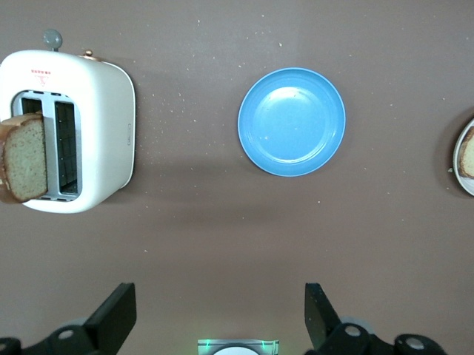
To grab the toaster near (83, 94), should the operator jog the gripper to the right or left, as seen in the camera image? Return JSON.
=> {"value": "left"}
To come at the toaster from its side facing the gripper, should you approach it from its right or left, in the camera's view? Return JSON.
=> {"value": "right"}
